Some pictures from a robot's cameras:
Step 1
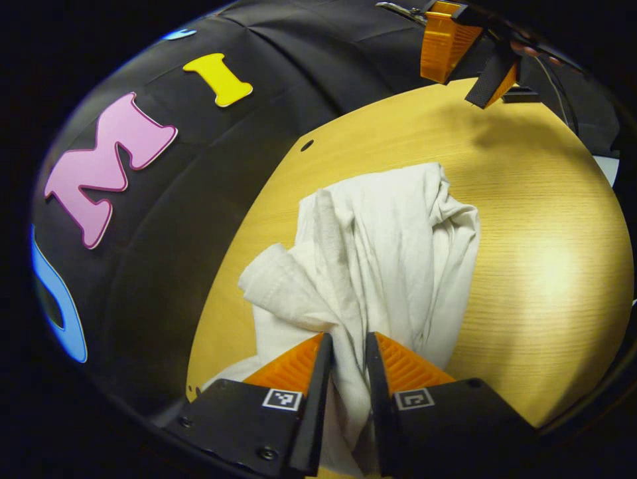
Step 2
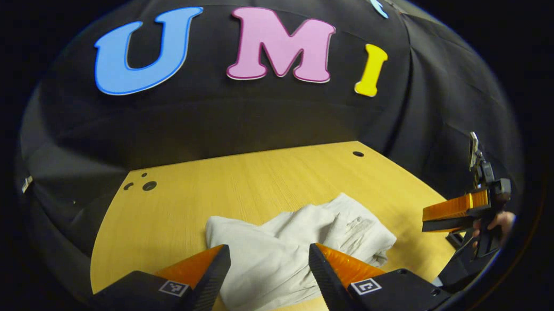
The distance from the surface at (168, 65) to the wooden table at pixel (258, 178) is 45.5 cm.
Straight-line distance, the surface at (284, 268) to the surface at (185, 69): 50.1 cm.
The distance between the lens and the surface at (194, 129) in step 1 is 38.8 cm.
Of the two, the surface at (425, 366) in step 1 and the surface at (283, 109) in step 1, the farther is the surface at (283, 109) in step 1.
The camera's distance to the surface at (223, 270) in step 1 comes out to 47.2 cm.
